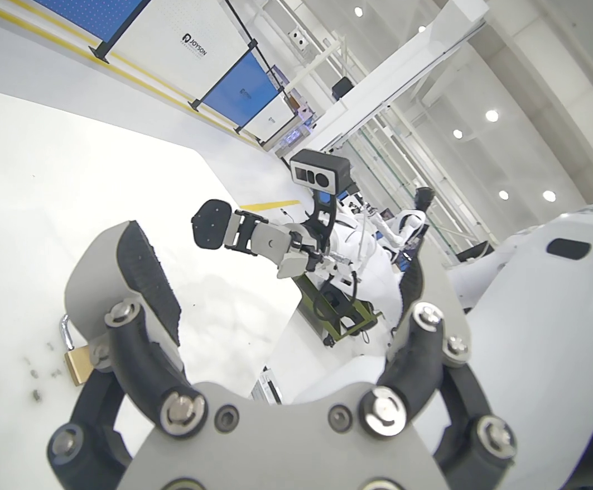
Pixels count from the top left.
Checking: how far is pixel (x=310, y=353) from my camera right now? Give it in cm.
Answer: It's 202 cm away.
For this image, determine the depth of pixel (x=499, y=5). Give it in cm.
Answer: I'd say 287 cm.
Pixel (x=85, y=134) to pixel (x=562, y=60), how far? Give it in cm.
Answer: Roughly 481 cm.
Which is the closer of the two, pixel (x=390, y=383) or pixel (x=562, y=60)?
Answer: I'd say pixel (x=390, y=383).
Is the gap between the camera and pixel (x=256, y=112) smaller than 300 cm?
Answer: No.
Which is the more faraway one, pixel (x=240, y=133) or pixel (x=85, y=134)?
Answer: That's pixel (x=240, y=133).
